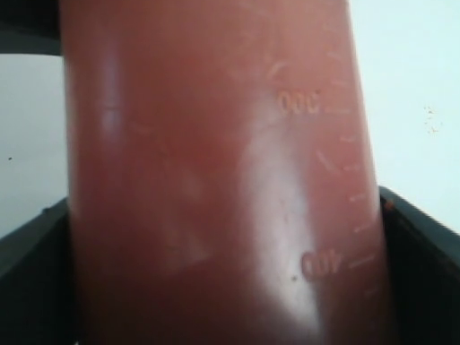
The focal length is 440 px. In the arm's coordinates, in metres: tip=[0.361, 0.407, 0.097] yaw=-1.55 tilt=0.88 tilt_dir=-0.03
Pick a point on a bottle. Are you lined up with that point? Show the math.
Bottle: pixel (214, 148)
Where the gripper would land, going straight down: (227, 235)
Offset right in the image ≈ -0.008 m
Offset up in the image ≈ 0.000 m
Image right, in the arm's axes = (cos(yaw), sin(yaw)) = (cos(-1.55), sin(-1.55)) = (0.021, -1.000)
Image up, in the arm's axes = (-sin(yaw), cos(yaw)) = (1.000, 0.021)
Move = offset right · image right + offset up · image up = -0.008 · (0.021, -1.000) + 0.000 · (1.000, 0.021) = (0.000, 0.008) m
New position = tip + move = (0.361, 0.407) + (0.000, 0.008) = (0.361, 0.415) m
Distance to move = √(0.000² + 0.008²) = 0.008 m
Lined up (within 0.02 m)? 0.008 < 0.02, so yes
